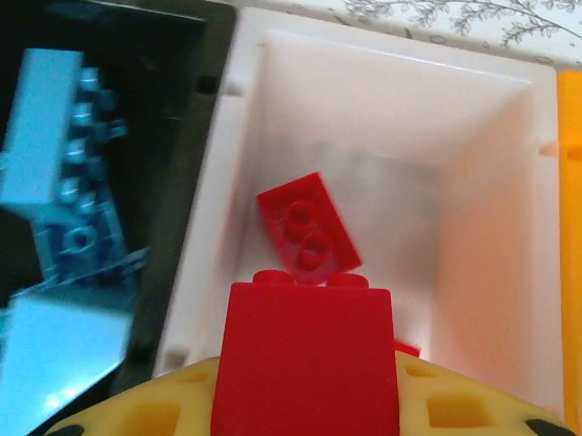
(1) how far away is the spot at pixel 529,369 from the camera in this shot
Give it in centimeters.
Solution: 12.4 cm
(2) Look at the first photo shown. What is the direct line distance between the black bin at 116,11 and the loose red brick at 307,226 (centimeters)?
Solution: 11.2 cm
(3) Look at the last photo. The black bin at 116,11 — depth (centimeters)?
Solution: 14.8 cm
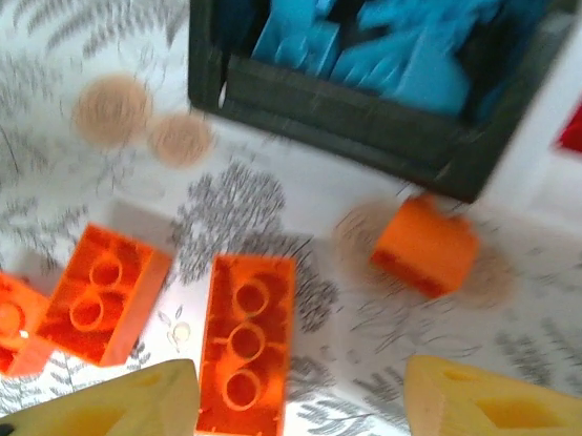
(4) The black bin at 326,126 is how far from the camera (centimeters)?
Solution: 15.2 cm
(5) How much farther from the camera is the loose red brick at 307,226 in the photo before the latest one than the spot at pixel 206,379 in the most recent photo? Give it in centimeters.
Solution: 3.9 cm
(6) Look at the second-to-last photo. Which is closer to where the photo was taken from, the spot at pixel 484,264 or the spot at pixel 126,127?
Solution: the spot at pixel 484,264
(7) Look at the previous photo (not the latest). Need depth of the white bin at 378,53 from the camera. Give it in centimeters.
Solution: 15.0 cm
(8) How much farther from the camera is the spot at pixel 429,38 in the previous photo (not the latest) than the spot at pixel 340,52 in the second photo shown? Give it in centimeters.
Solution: 6.4 cm
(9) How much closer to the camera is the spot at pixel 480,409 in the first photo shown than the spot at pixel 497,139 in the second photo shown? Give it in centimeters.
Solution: 6.5 cm
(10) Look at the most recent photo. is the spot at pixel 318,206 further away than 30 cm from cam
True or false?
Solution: false
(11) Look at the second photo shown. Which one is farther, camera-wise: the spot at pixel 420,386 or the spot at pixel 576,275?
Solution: the spot at pixel 576,275
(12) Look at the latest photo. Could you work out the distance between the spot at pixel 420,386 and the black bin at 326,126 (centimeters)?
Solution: 9.8 cm
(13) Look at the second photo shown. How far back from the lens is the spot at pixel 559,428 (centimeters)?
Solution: 6.0 cm
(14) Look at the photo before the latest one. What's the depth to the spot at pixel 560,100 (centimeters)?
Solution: 14.9 cm
